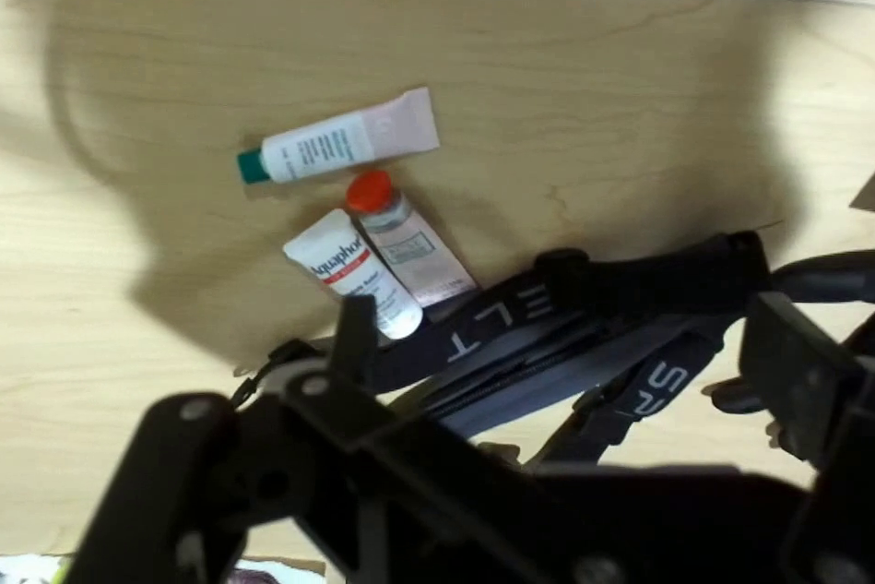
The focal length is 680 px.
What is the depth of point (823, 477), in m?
0.09
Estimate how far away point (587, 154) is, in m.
0.25
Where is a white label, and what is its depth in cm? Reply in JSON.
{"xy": [325, 147], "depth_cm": 22.9}
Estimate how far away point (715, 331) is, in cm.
30.2
